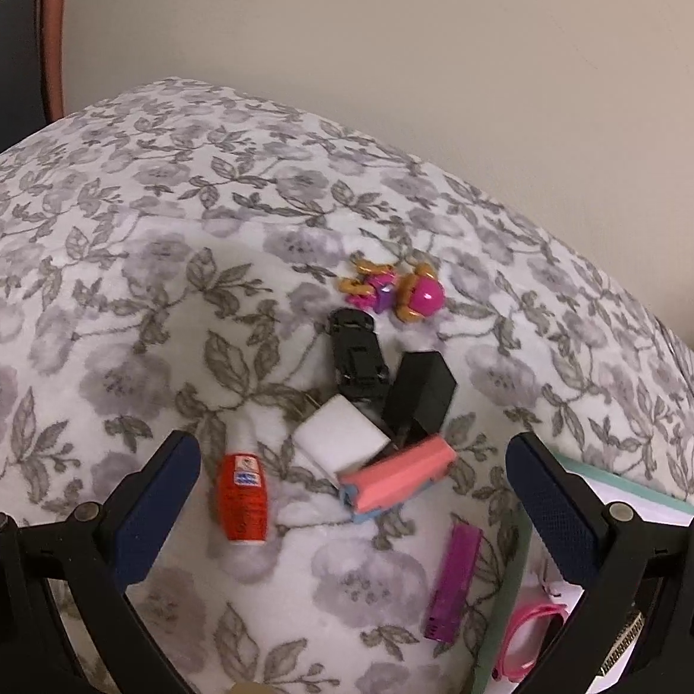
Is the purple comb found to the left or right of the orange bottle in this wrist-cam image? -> right
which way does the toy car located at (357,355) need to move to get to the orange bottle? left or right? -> left
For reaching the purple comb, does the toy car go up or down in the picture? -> down
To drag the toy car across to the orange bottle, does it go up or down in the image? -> down
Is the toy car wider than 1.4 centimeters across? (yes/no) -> yes
